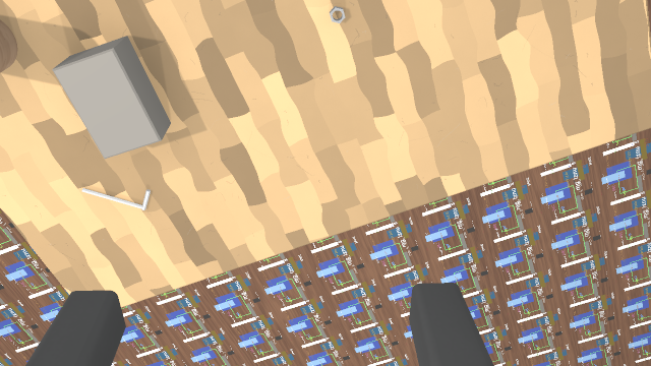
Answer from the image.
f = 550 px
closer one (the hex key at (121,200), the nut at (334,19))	The nut
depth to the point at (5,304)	65.3 in
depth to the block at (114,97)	14.5 in
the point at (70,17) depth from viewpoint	14.8 in
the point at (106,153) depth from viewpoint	15.2 in
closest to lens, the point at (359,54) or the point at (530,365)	The point at (359,54)
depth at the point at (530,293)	67.1 in
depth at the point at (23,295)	64.8 in
